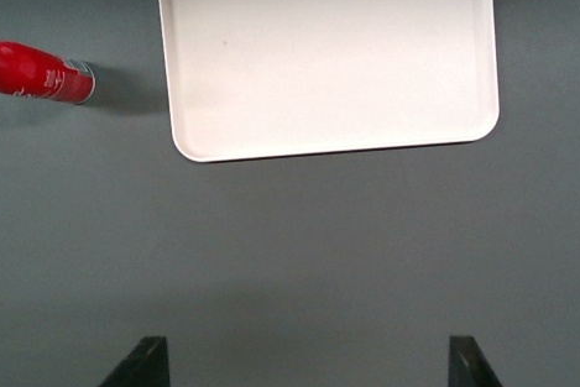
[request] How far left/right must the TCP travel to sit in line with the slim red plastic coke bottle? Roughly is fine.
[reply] Left: 29 cm
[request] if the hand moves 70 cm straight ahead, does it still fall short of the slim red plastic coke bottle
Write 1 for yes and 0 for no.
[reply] 0
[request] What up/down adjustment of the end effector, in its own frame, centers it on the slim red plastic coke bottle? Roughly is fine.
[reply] Up: 12 cm
